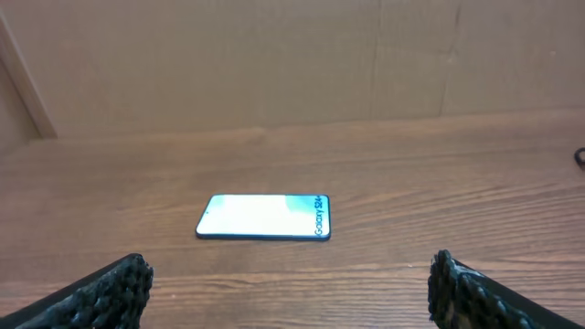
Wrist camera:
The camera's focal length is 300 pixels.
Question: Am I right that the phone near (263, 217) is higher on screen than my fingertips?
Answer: Yes.

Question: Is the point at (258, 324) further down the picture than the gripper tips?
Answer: Yes.

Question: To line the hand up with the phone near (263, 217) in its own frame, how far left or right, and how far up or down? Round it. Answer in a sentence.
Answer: Move 4 cm to the left and 15 cm down.

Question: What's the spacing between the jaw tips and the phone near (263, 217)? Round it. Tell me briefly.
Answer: 27 cm.

